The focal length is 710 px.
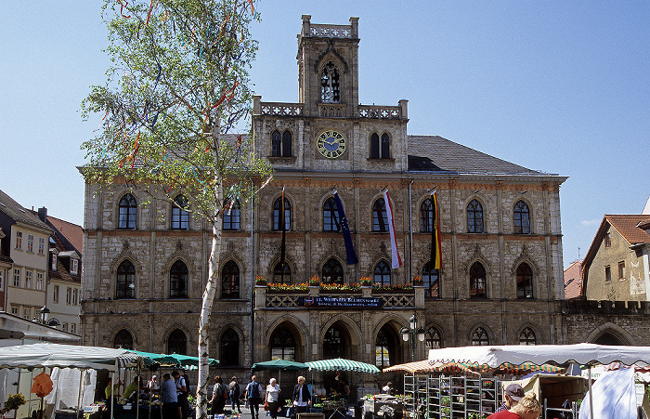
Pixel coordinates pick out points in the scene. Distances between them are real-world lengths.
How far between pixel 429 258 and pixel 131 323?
52.1 feet

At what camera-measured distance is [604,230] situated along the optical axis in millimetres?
46469

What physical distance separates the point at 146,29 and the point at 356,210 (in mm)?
18273

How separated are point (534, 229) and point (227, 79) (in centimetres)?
2310

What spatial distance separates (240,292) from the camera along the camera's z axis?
37062 mm

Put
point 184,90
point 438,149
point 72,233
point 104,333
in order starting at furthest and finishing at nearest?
point 72,233 → point 438,149 → point 104,333 → point 184,90

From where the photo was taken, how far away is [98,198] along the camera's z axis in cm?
3706

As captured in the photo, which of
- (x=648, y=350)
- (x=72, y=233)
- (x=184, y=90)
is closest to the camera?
(x=648, y=350)

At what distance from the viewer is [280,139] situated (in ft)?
125

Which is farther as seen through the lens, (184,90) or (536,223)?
(536,223)

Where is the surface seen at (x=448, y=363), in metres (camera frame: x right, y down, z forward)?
(3.28, 4.11, 19.05)

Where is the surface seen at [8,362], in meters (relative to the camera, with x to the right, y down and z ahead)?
(-6.34, 3.07, 14.34)

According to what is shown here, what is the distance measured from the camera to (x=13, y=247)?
44625 millimetres

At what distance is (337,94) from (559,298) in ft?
54.0

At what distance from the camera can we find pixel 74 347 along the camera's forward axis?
645 inches

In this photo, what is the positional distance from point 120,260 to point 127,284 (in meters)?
1.30

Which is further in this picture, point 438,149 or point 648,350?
point 438,149

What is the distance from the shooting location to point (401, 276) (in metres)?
37.8

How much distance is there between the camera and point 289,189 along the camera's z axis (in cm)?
3784

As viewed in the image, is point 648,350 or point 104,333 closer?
point 648,350

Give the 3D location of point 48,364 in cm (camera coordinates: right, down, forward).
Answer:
(-568, 319, 1469)

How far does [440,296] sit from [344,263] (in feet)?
17.7

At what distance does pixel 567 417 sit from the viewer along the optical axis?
15422 mm
